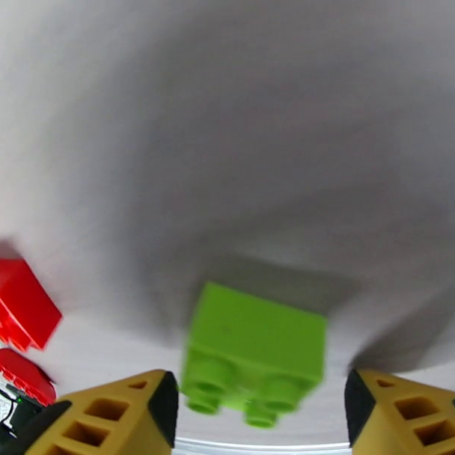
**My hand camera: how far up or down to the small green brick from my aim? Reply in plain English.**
Approximately 3.1 cm up.

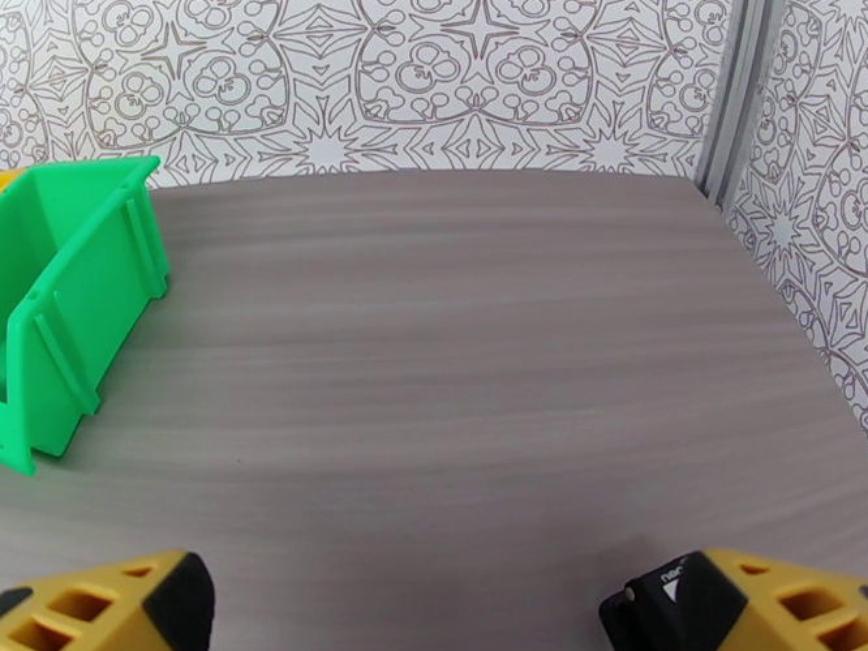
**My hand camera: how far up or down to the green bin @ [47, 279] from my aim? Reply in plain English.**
Approximately 1.6 cm up.

